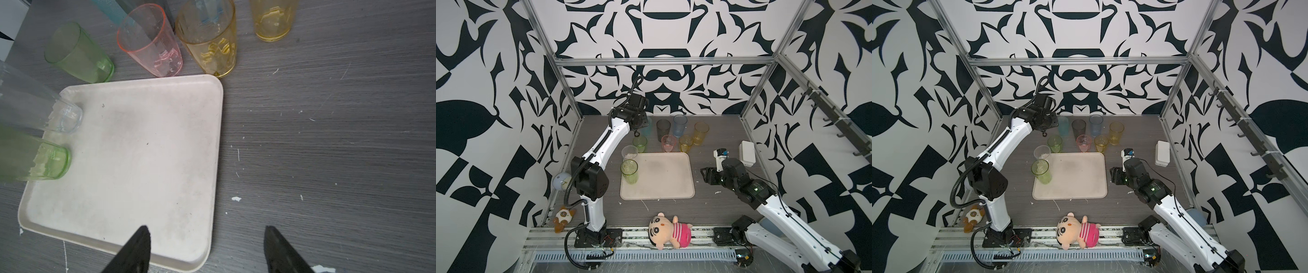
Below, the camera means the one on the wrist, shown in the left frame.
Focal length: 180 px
[request] Give the depth of point [333, 31] relative to the camera.
A) 279 mm B) 143 mm
[reply] A) 279 mm
[request] Give the depth of the tray at pixel [127, 164] relative to the camera.
A) 703 mm B) 306 mm C) 464 mm D) 1064 mm
[reply] B) 306 mm
[request] Give the depth of point [33, 116] relative to the camera.
A) 282 mm B) 465 mm
[reply] A) 282 mm
[request] Give the depth of point [80, 137] relative to the camera.
A) 348 mm B) 493 mm C) 990 mm D) 699 mm
[reply] A) 348 mm
